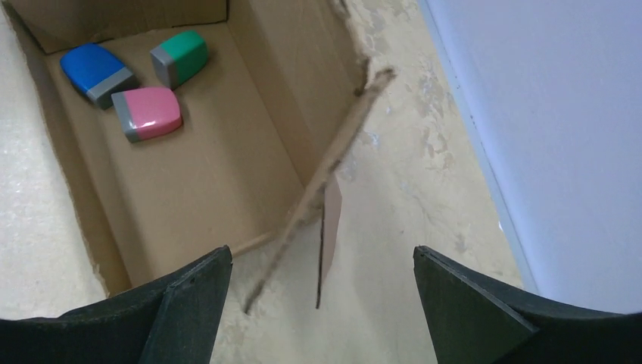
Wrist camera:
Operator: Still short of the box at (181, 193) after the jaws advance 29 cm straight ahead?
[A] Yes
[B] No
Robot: [B]
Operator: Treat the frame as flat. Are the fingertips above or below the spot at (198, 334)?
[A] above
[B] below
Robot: [A]
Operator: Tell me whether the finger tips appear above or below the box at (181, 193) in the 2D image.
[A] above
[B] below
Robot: [B]
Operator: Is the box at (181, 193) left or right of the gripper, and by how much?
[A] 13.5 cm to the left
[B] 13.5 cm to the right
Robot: [A]
